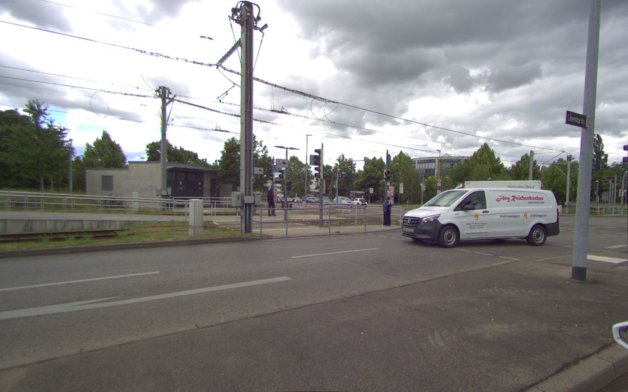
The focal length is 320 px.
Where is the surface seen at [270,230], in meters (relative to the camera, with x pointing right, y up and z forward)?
(-1.80, -1.21, 12.63)

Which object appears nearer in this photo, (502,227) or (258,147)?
(502,227)

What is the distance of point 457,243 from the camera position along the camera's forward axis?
10.2 m

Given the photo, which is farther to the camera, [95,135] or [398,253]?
[95,135]

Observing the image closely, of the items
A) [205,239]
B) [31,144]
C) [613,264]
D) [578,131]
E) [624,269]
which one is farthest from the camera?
[31,144]

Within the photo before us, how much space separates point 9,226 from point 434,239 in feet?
52.7

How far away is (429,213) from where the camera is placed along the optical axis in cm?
1037

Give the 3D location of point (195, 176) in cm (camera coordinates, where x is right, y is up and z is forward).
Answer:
(-1180, 208, 3136)

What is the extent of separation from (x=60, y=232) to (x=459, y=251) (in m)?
13.6

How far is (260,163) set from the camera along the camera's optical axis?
31.5 m

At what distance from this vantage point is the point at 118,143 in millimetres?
42302

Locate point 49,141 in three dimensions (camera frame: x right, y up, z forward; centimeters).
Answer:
(-2195, 447, 2651)

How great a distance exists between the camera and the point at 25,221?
12734 millimetres

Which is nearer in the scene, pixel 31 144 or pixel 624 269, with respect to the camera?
pixel 624 269

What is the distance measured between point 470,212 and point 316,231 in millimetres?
5438

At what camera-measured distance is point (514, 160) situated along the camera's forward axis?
68.6 meters

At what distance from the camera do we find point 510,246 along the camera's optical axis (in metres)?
9.93

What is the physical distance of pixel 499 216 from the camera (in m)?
10.5

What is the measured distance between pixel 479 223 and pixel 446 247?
1.80 metres

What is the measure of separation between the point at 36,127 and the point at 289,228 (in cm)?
2413

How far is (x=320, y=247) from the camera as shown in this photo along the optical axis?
9.16 metres

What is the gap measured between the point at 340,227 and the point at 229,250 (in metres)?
6.43

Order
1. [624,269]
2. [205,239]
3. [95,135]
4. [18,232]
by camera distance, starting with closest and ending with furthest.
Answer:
[624,269] → [205,239] → [18,232] → [95,135]
